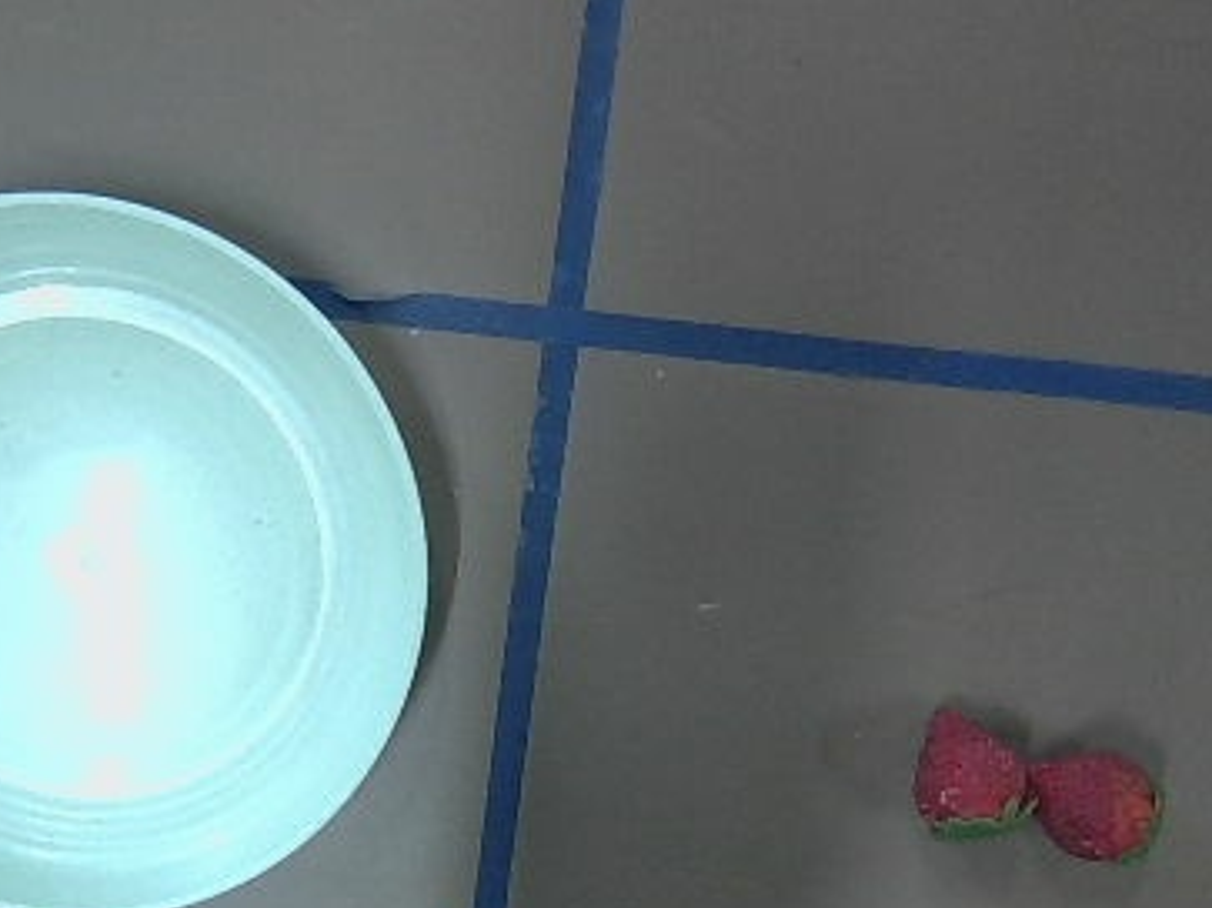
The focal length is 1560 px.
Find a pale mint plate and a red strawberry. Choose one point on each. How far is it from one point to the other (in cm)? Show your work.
Pale mint plate: pixel (68, 549), depth ≈ 44.0 cm
Red strawberry: pixel (973, 776), depth ≈ 43.0 cm
Difference in the image plane ≈ 26.0 cm
Depth difference = 44.0 − 43.0 = 1.0 cm
Total distance = √(difference in the image plane² + depth difference²) = √(26.0² + 1.0²) = 26.0 cm
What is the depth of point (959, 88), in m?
0.41
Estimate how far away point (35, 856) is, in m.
0.45
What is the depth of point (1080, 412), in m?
0.43
